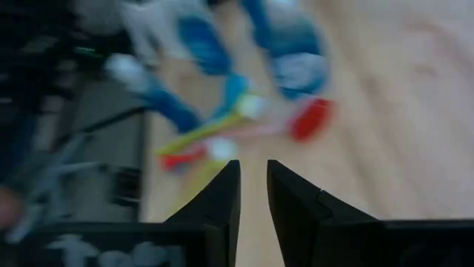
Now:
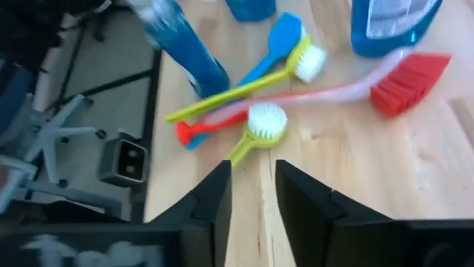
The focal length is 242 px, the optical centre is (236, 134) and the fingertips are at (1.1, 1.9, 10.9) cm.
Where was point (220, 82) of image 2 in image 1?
[190, 122]
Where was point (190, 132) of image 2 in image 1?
[172, 161]
